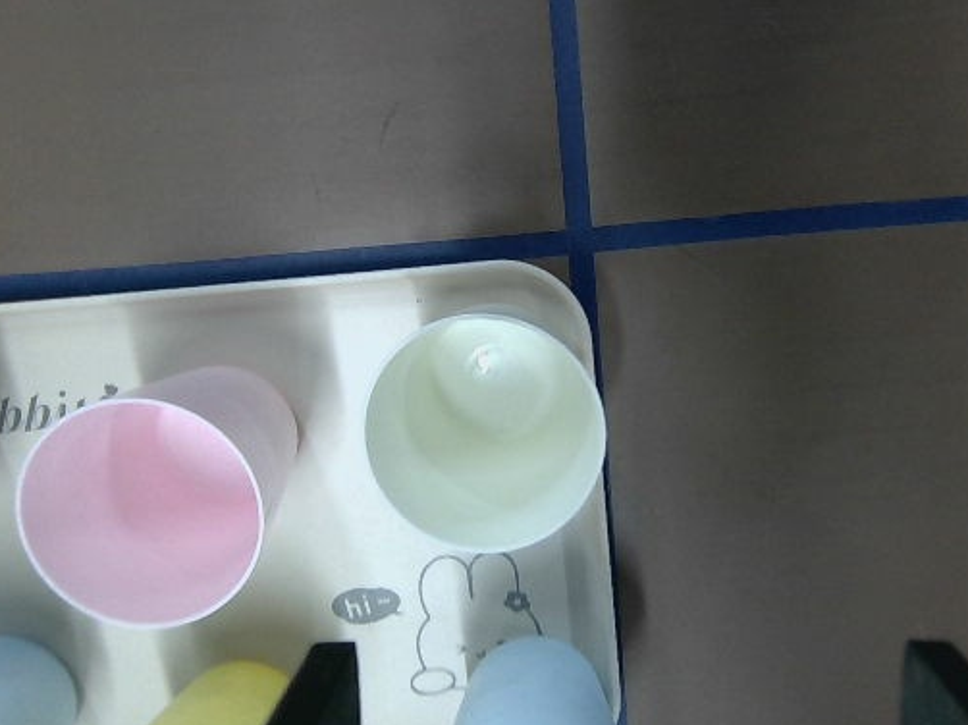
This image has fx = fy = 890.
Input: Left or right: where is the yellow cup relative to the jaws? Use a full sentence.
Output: Relative to the end effector, the yellow cup falls on the left.
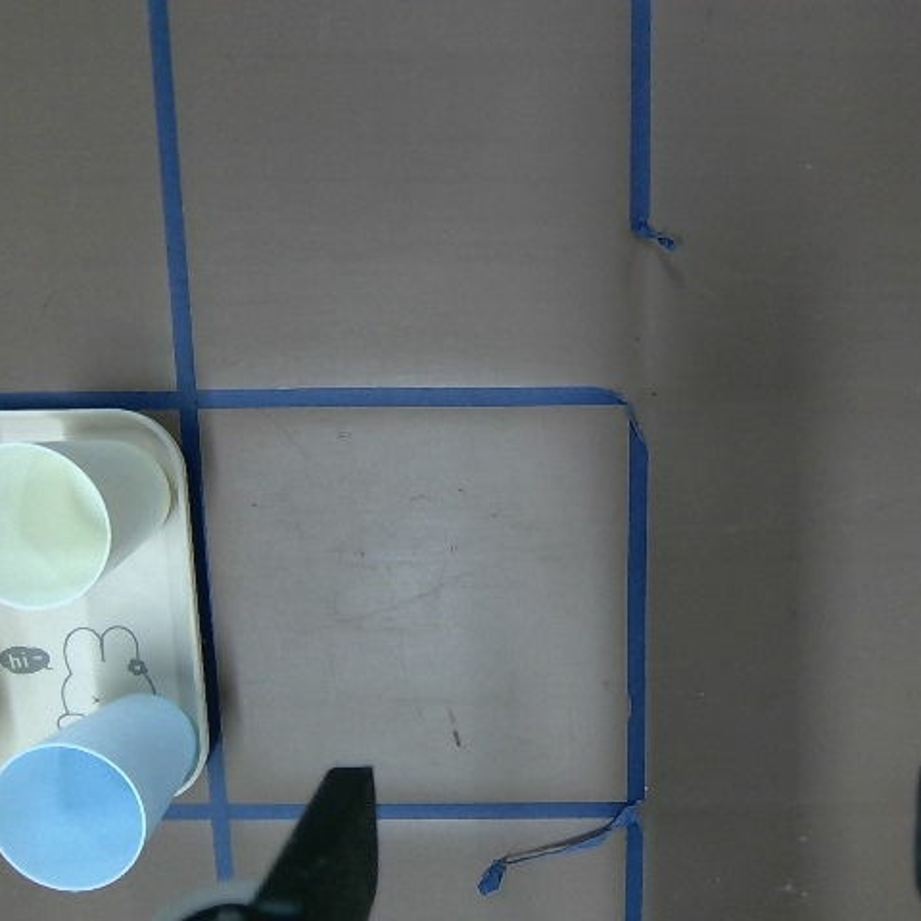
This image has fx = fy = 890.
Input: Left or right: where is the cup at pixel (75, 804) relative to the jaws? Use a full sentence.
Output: Relative to the end effector, the cup at pixel (75, 804) falls on the left.
